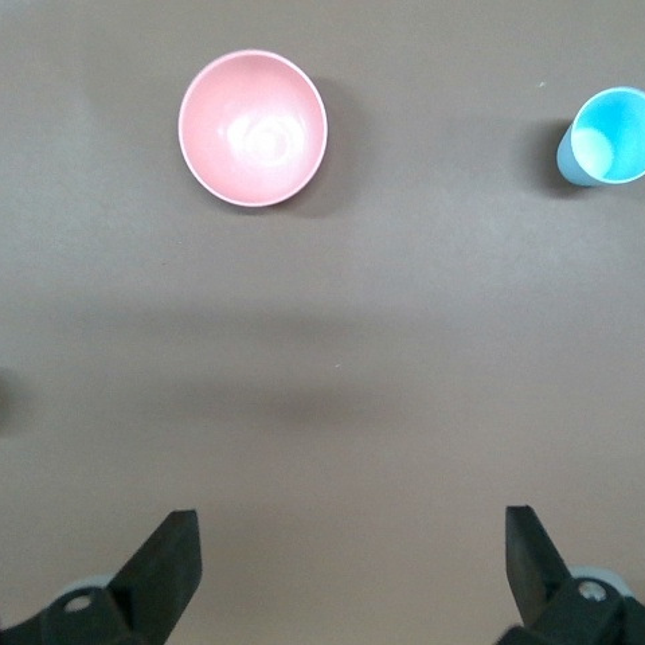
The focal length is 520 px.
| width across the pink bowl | 13.2 centimetres. |
